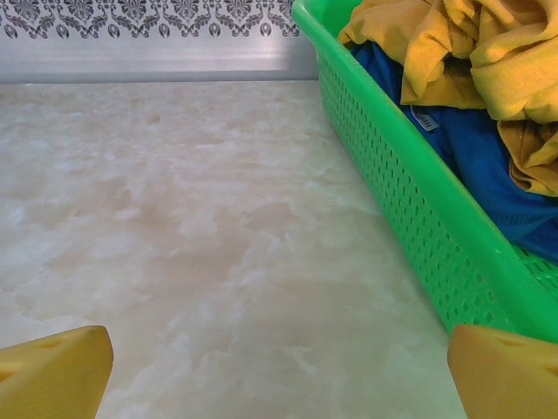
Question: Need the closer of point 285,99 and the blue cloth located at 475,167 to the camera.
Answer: the blue cloth located at 475,167

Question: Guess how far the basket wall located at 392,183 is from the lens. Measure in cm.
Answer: 19.3 cm

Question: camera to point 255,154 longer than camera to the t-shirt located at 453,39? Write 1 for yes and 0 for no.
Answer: 1

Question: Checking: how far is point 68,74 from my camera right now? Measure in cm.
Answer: 42.0 cm

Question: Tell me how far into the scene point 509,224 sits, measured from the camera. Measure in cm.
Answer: 20.4 cm

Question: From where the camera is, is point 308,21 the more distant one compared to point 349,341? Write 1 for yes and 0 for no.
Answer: 1

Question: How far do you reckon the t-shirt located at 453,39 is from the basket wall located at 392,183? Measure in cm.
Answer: 8.6 cm

